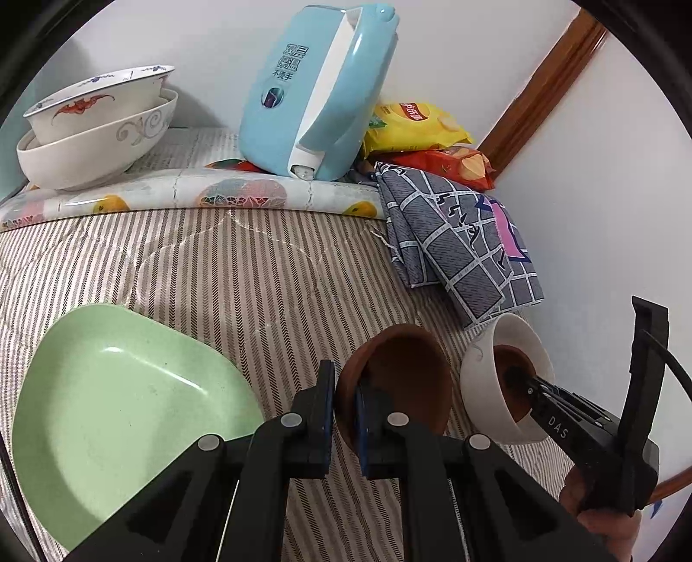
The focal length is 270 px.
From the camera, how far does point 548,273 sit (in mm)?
413

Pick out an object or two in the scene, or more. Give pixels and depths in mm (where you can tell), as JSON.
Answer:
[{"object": "green plate", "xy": [121, 415]}, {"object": "folded grey checked cloth", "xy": [463, 242], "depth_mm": 222}, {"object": "brown bowl", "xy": [402, 376], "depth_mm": 133}, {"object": "light-blue kettle", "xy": [320, 91], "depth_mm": 174}, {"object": "white bowl", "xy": [489, 368], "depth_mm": 166}]

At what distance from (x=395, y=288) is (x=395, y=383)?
130 millimetres

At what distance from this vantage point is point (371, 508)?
0.135 metres

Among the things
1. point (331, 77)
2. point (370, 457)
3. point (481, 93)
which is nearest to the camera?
point (370, 457)

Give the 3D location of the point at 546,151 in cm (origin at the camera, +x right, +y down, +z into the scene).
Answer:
(42.2, -30.8, 36.0)

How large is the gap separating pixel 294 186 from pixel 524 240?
486 mm

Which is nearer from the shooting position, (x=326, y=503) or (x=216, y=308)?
(x=326, y=503)

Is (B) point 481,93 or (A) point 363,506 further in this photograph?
(B) point 481,93

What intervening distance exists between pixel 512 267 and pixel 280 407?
0.353 meters

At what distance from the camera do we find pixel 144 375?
11.2 cm

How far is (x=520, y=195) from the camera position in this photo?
44.4 centimetres

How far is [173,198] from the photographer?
0.176 meters

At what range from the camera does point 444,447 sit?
0.067 meters

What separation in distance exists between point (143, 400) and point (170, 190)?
163mm

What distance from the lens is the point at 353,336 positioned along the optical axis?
201 millimetres

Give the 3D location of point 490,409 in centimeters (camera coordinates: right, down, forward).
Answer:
(10.9, 8.0, 16.2)

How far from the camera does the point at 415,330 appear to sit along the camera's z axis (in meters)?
0.121
